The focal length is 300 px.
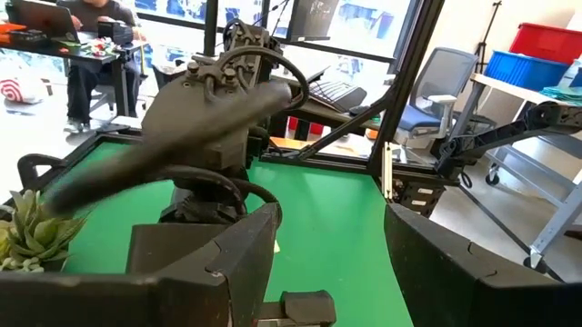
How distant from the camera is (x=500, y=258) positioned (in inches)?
2.54

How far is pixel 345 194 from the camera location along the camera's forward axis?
0.75m

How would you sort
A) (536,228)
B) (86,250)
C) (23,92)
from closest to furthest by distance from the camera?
(86,250) → (536,228) → (23,92)

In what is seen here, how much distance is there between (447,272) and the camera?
0.214ft

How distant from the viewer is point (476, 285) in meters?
0.06

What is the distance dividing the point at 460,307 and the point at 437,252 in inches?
0.48

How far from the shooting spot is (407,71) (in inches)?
26.08

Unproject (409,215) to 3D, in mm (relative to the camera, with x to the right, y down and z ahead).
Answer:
(35, 15, 89)

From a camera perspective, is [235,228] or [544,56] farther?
[544,56]

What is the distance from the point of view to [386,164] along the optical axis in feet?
2.54

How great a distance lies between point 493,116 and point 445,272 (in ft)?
8.97

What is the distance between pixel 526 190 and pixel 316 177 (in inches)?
106.58

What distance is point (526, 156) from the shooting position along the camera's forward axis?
2471 millimetres

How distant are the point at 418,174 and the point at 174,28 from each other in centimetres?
273.5

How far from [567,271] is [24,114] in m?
4.30

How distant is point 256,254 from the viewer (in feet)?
0.26

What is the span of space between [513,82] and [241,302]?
2142 millimetres

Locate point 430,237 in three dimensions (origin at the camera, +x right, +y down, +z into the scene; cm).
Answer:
(3.5, 1.8, 7.5)

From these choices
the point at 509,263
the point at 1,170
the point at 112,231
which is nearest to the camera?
the point at 509,263

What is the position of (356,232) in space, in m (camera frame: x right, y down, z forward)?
(0.133, 0.141, 0.620)

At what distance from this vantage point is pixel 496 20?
2.70 m

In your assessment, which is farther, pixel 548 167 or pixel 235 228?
pixel 548 167

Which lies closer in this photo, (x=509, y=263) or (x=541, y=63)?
(x=509, y=263)
